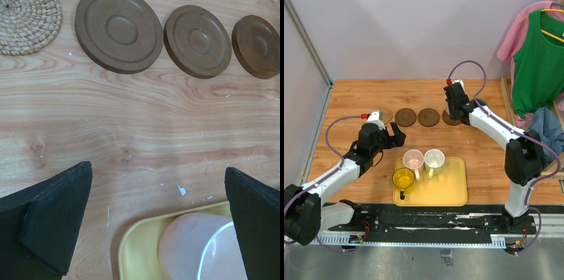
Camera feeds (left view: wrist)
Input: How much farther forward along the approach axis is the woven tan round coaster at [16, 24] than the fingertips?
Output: 15.9 cm
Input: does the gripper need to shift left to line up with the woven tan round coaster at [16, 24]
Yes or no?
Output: Yes
